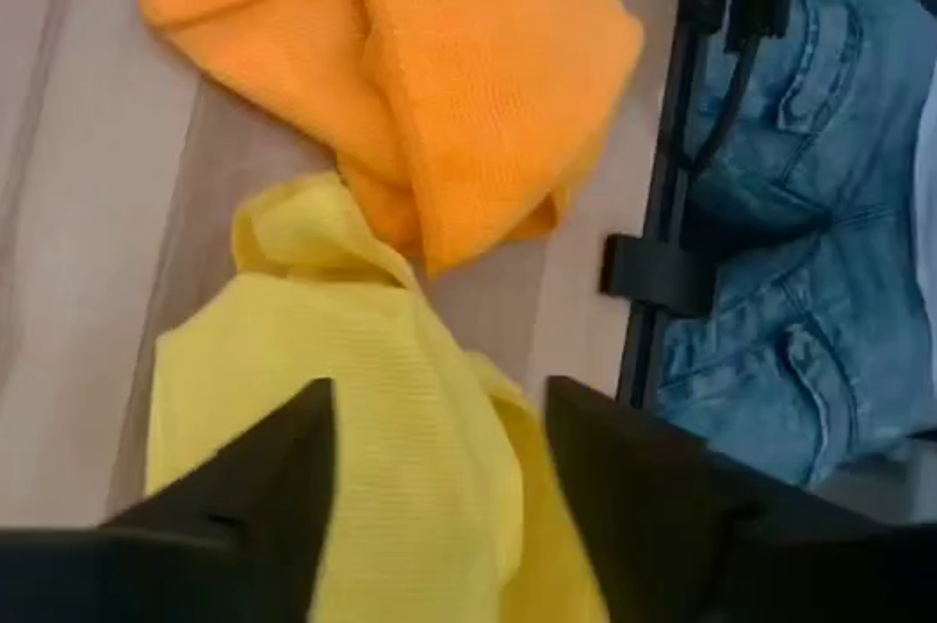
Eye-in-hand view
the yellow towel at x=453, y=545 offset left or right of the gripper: Right: 0.5 centimetres
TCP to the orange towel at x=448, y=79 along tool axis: 9.6 centimetres
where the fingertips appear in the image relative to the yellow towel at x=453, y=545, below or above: Above
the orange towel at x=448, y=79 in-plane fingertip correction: Right: 0.9 centimetres; up: 6.1 centimetres
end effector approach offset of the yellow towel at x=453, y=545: 0.6 centimetres
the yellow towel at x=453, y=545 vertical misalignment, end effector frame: Down: 3.8 centimetres
